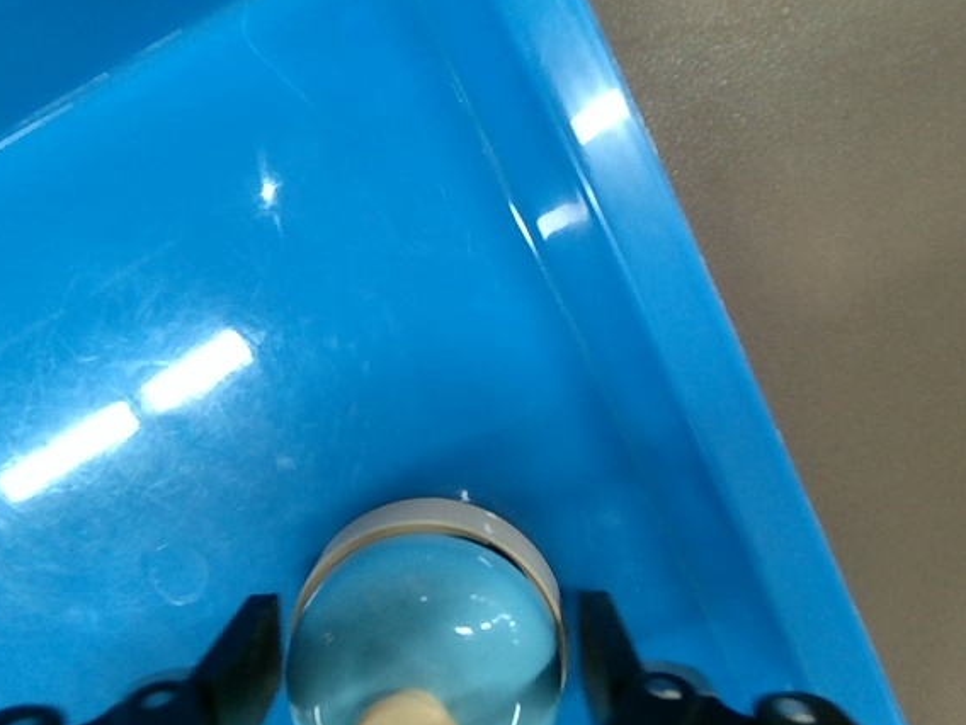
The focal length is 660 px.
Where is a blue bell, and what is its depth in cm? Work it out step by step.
Position in the image: (426, 632)
Edges: (289, 639), (565, 639)
Size in the image = 565 - 289 = 276 px
True size ≈ 5.6 cm
Depth = focal length × true size / size in the image = 660 × 5.6 / 276 = 13.4 cm
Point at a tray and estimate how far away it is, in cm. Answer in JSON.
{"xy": [698, 392], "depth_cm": 12.2}
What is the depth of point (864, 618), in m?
0.159
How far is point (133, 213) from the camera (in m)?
0.148
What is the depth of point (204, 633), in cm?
16.5
